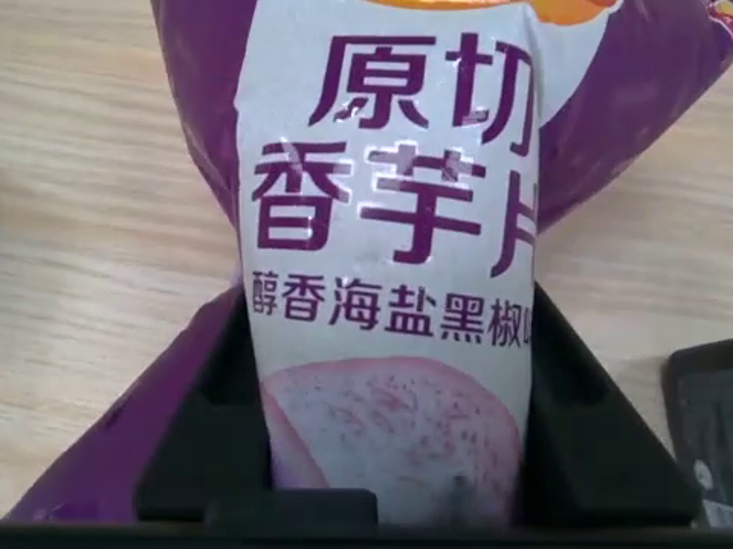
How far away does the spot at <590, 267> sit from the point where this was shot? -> 18.3 cm
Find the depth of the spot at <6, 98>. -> 19.5 cm
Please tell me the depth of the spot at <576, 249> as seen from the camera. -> 18.4 cm
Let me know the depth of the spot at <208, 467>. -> 6.8 cm
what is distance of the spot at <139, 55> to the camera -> 19.9 cm
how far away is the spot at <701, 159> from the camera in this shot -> 19.7 cm
